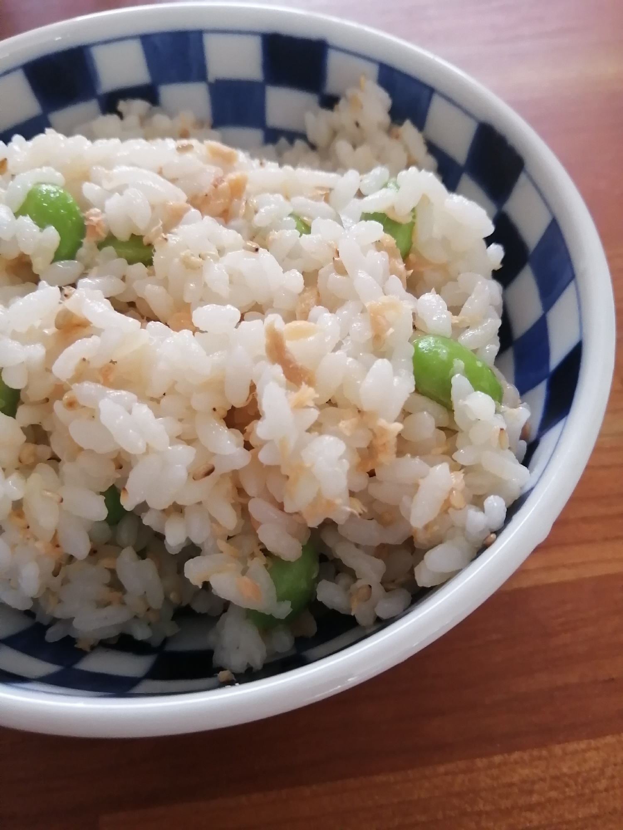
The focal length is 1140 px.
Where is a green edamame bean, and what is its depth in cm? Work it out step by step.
Pixel: (442, 369)
Endpoints: (413, 355), (501, 390)
Span in the image = sqrt((501 - 413)^2 + (390 - 355)^2) = 95 px
Real span ≈ 1.3 cm
Distance from the camera = focal length * real span / span in the image = 1140 * 1.3 / 95 = 15.6 cm
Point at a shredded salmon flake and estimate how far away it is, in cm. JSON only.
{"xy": [285, 358], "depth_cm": 15.4}
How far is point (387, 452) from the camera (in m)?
0.15
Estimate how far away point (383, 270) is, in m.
0.17
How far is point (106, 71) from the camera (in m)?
0.20
